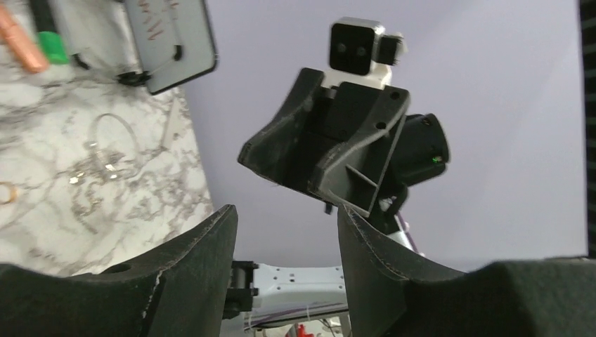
In this picture, how far from the camera is the spot at pixel (367, 156)?
1: 227 mm
2: 484 mm
1: 227 mm
How far is the spot at pixel (407, 20) from me, looking through this camera?
1: 1214 mm
2: 3451 mm
3: 720 mm
4: 2046 mm
3: 720 mm
What's the depth to the spot at pixel (552, 157)?
1: 747 mm
2: 372 mm
3: 1501 mm
4: 185 mm
1: 747 mm
Who is nearer to the camera, the spot at pixel (173, 138) or the spot at pixel (338, 297)?
1: the spot at pixel (173, 138)
2: the spot at pixel (338, 297)
2: the spot at pixel (338, 297)
Which is more close to camera, the spot at pixel (190, 234) or the spot at pixel (124, 55)?
1: the spot at pixel (124, 55)
2: the spot at pixel (190, 234)
2: the spot at pixel (190, 234)
